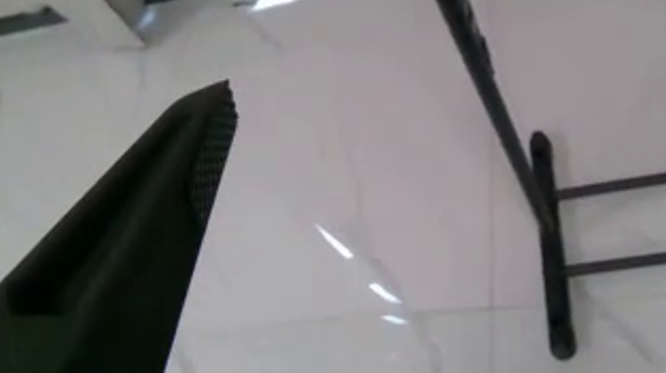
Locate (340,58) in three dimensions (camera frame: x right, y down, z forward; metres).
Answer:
(0.020, -0.290, 1.564)

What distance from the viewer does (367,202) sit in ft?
4.443

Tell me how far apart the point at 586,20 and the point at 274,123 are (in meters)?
0.706

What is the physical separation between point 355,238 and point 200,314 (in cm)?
32.2

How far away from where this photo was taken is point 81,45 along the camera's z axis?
6.371 ft

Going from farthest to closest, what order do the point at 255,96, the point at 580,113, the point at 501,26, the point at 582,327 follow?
the point at 255,96 → the point at 501,26 → the point at 580,113 → the point at 582,327

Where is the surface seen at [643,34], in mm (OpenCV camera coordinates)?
(614, -298, 1273)

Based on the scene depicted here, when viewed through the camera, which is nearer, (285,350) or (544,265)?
(544,265)

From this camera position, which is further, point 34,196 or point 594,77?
point 34,196

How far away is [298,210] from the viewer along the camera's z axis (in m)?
1.412

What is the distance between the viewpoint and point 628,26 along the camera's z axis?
4.247ft

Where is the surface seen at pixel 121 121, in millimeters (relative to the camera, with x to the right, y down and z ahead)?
(-495, -158, 1737)

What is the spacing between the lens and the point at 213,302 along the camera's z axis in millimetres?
1388

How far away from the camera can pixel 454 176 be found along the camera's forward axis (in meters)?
1.304

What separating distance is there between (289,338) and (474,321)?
337 mm

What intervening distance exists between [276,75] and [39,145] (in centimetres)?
63.4

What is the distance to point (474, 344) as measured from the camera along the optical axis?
113.9cm

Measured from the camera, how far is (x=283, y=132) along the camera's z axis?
1527 millimetres

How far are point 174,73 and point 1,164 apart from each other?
482mm

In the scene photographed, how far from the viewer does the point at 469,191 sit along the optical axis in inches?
50.24

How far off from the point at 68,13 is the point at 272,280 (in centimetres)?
91.6

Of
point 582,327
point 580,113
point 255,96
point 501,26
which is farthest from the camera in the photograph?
point 255,96

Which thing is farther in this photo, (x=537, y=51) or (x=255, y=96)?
(x=255, y=96)
